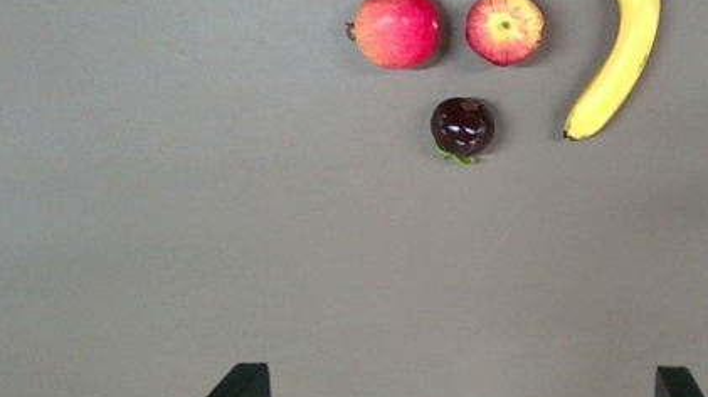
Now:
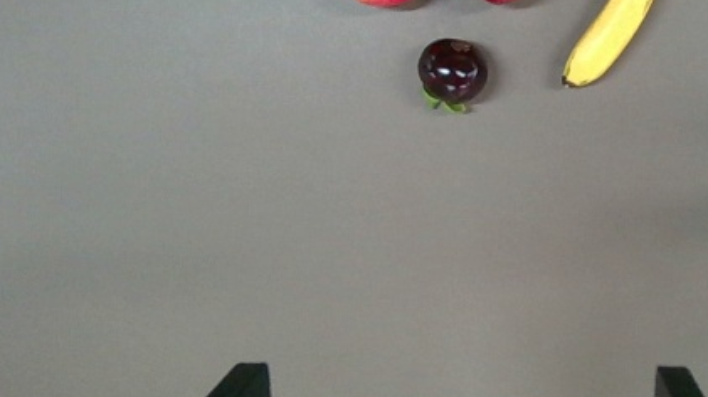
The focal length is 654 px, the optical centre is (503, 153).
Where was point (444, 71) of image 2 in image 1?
[455, 128]
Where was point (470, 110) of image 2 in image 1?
[478, 161]
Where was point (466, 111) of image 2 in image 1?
[475, 162]
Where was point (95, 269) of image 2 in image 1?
[130, 310]
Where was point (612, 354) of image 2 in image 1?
[614, 385]
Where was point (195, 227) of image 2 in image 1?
[224, 270]
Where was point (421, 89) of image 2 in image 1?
[433, 143]
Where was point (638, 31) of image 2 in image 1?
[633, 87]
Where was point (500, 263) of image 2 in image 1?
[508, 301]
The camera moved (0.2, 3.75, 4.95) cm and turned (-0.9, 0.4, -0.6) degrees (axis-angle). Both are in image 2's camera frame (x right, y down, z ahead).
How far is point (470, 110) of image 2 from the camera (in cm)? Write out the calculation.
Same point in image 1: (478, 161)
Lens distortion: small
Corrected for the turn = (478, 161) rotated by (0.9, -0.4, 0.6) degrees = (473, 150)
Parallax in y = 150 - 110 = 40 px
Pixels from centre = 150 - 153 = -3 px
Depth = (focal length · move down - pixels from centre · move ahead) / parallax = (654 · 3.75 - (-3) · 4.95) / 40 = (2452.5 - (-14.85)) / 40 = 2467.35 / 40 = 61.7 cm
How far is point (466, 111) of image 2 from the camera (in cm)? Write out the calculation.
Same point in image 1: (475, 162)
Lens distortion: small
Corrected for the turn = (475, 162) rotated by (0.9, -0.4, 0.6) degrees = (470, 151)
Parallax in y = 151 - 111 = 40 px
Pixels from centre = 151 - 153 = -2 px
Depth = (focal length · move down - pixels from centre · move ahead) / parallax = (654 · 3.75 - (-2) · 4.95) / 40 = (2452.5 - (-9.9)) / 40 = 2462.4 / 40 = 61.6 cm
